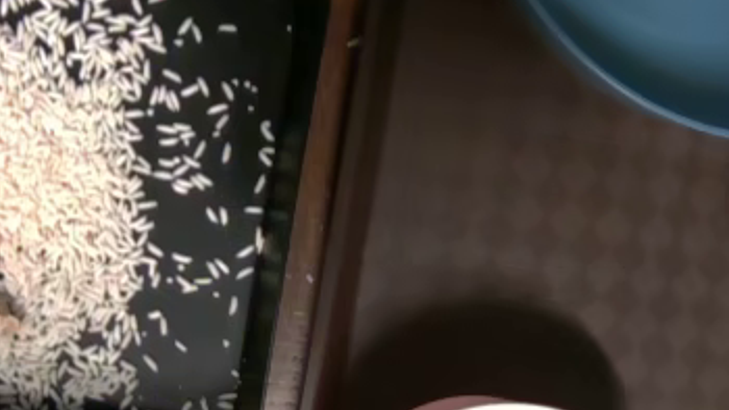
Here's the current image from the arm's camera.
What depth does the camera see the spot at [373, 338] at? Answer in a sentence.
Measured from the camera, the spot at [373, 338] is 9.6 inches away.

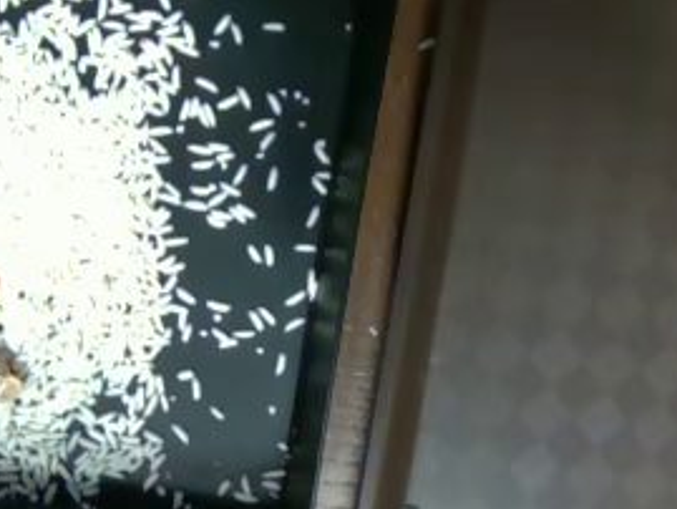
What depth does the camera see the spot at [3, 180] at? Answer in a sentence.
Measured from the camera, the spot at [3, 180] is 9.5 inches away.

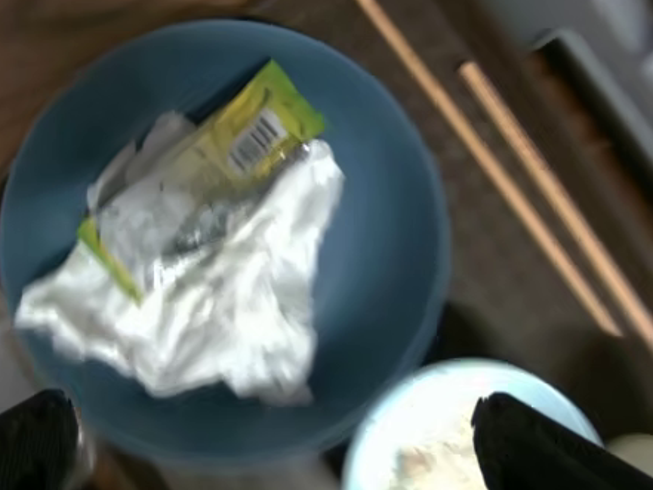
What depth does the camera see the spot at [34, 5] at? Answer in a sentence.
Measured from the camera, the spot at [34, 5] is 10.1 inches away.

